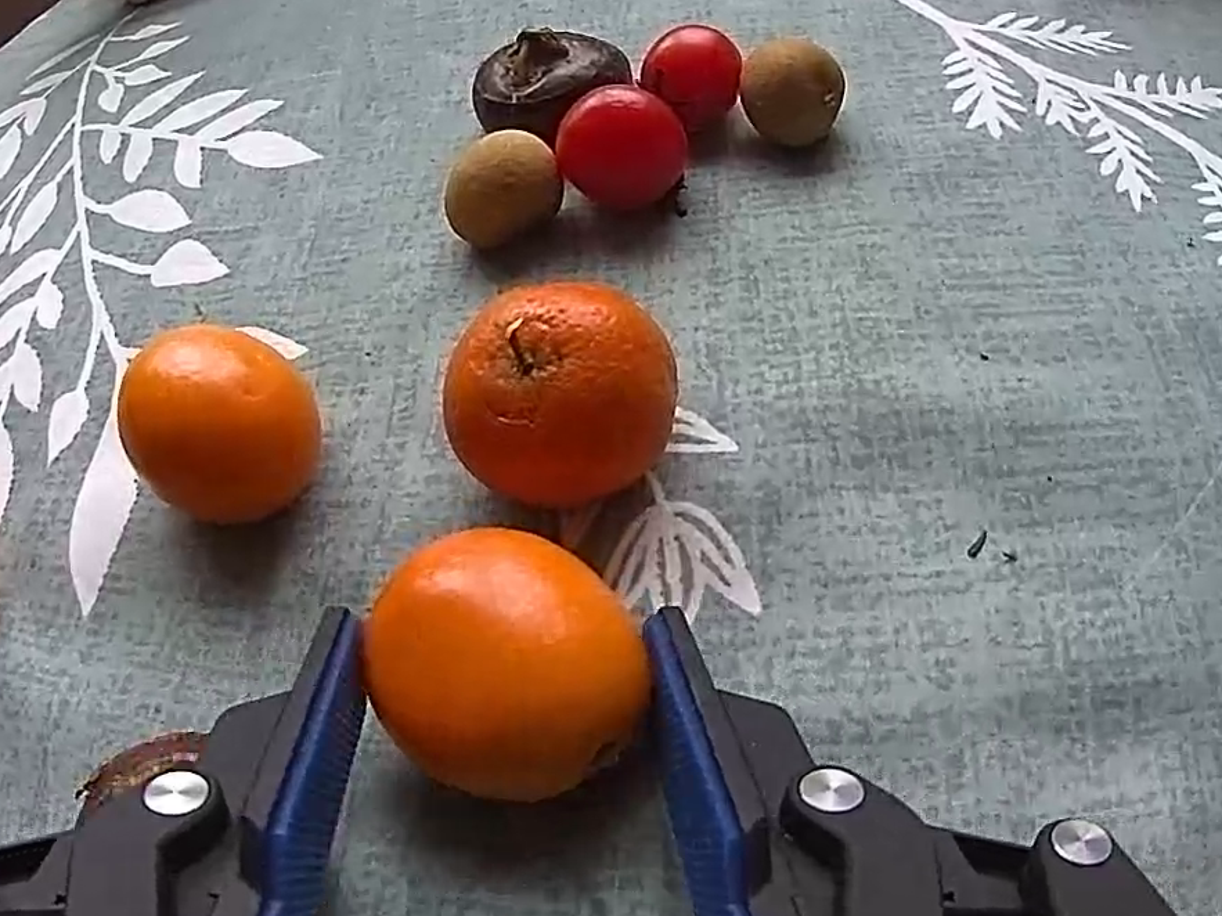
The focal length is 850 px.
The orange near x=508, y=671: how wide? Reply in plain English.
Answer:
The orange near x=508, y=671 has a width of 0.036 m.
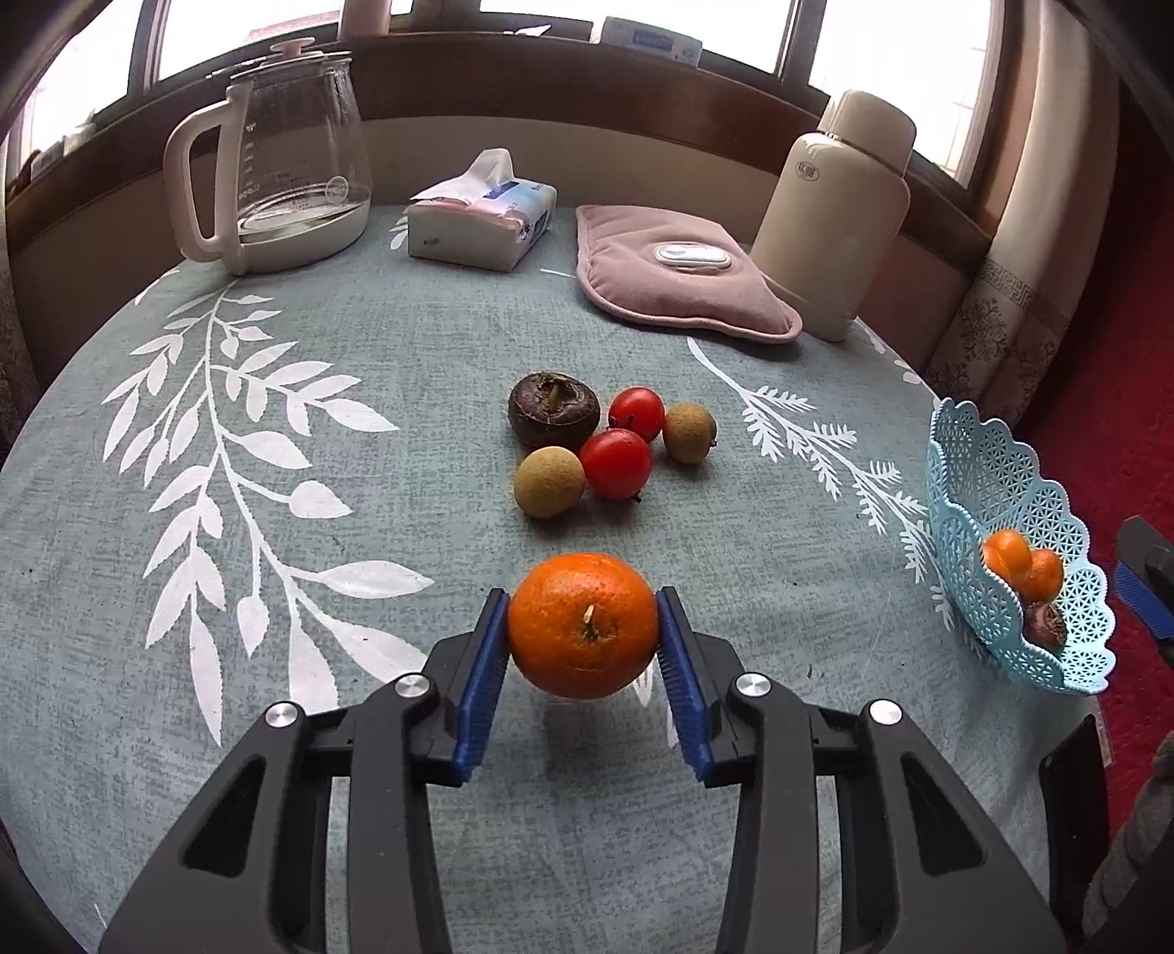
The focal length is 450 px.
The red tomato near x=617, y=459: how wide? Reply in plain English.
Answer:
The red tomato near x=617, y=459 has a width of 0.028 m.
